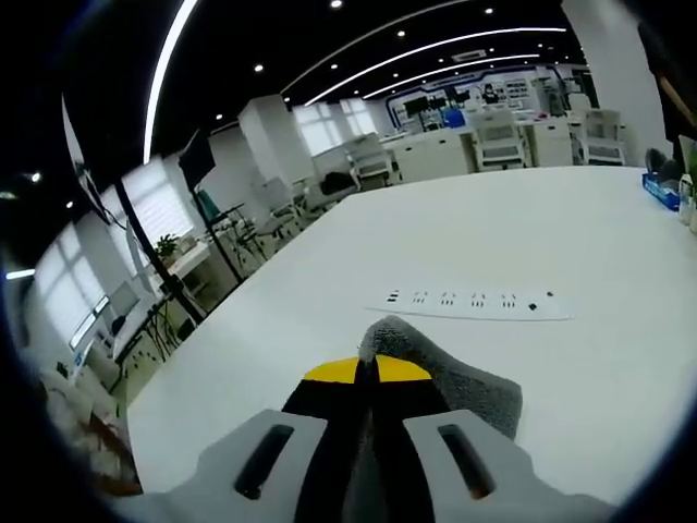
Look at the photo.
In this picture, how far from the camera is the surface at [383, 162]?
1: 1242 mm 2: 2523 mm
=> 2
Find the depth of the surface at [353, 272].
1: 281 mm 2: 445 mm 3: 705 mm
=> 2
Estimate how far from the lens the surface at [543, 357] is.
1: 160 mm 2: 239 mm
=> 1
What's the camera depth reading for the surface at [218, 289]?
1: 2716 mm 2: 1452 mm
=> 1
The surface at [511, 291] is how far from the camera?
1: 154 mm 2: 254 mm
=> 2
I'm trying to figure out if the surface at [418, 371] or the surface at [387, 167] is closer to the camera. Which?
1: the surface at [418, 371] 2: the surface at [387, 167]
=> 1
